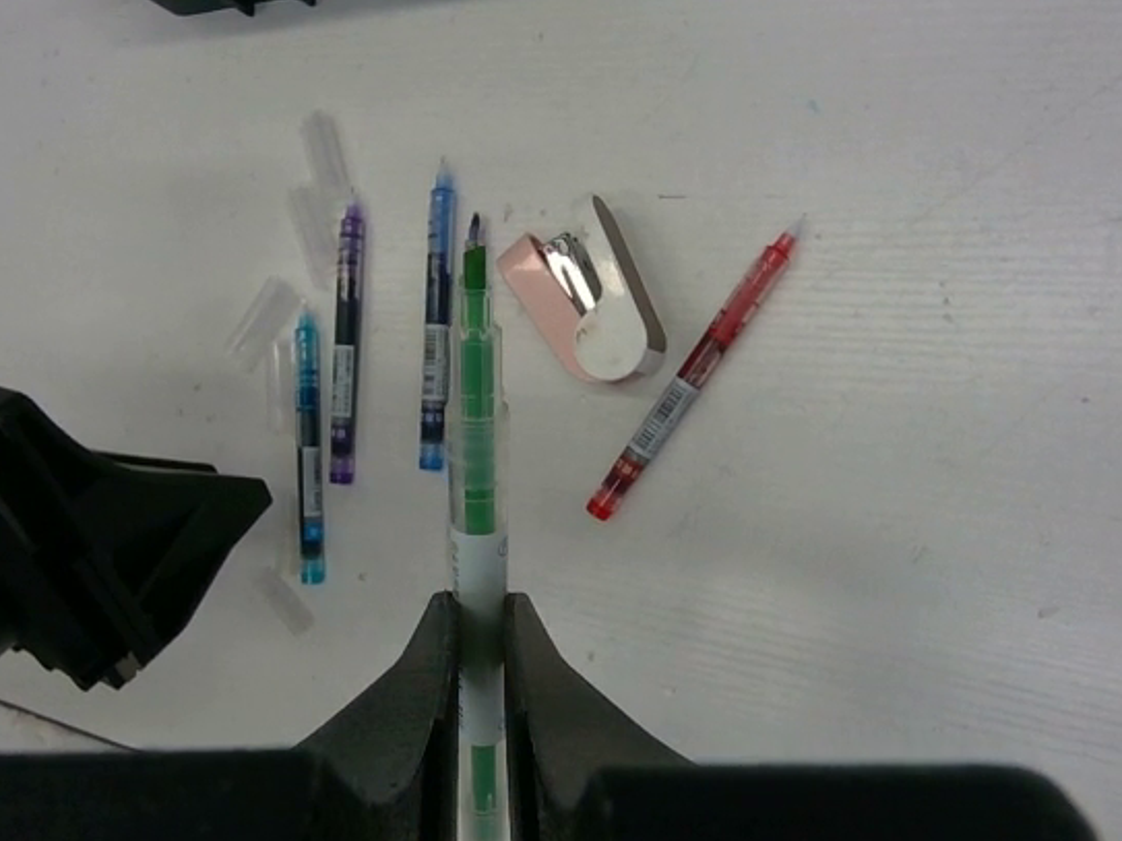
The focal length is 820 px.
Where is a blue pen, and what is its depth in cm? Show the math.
Location: (443, 197)
Opposite edges: (432, 470), (444, 164)
Span in the image = sqrt((444 - 432)^2 + (470 - 164)^2) = 306 px
Actual span: about 12.0 cm
Distance from the camera = focal length * actual span / span in the image = 820 * 12.0 / 306 = 32.2 cm
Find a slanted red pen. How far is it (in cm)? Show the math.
Location: (680, 393)
Opposite edges: (596, 517), (801, 219)
Span in the image = sqrt((801 - 596)^2 + (517 - 219)^2) = 362 px
Actual span: about 12.2 cm
Distance from the camera = focal length * actual span / span in the image = 820 * 12.2 / 362 = 27.6 cm
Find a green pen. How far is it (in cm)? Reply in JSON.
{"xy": [474, 420], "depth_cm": 12.3}
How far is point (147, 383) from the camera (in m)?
0.393
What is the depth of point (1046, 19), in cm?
23.7
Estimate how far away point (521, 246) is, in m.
0.286
